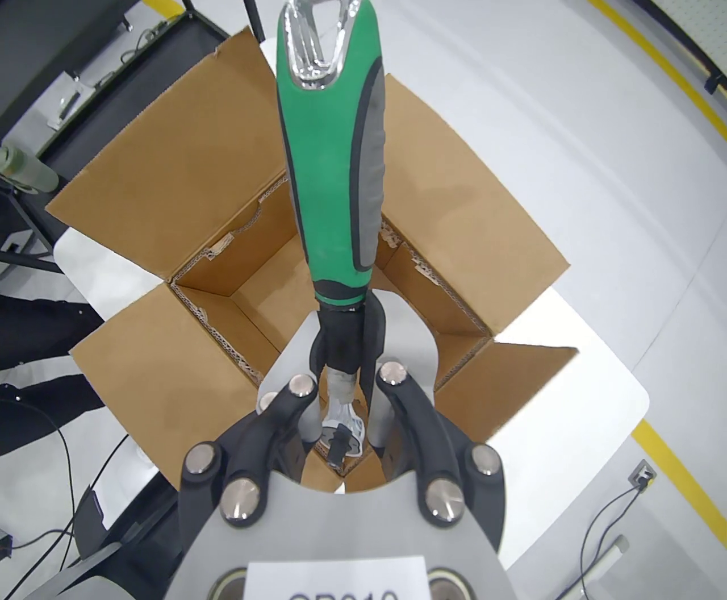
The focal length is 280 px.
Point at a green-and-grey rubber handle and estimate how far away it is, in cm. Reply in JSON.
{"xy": [331, 105], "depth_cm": 6.0}
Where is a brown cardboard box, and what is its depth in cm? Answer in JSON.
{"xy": [188, 192], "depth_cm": 26.8}
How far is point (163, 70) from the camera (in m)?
0.740
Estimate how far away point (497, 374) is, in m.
0.248
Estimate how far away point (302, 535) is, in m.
0.052
